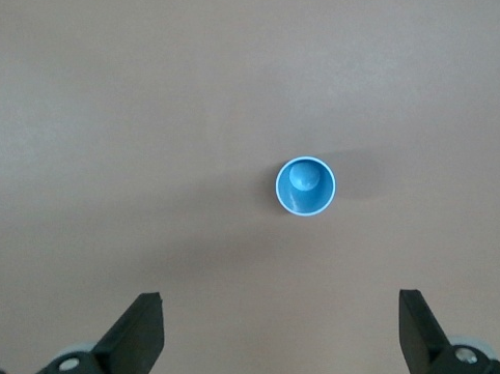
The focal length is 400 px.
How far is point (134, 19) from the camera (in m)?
0.602
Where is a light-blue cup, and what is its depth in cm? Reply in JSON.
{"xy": [306, 180], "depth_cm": 62.7}
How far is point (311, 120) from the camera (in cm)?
62.0
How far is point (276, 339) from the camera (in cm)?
65.5
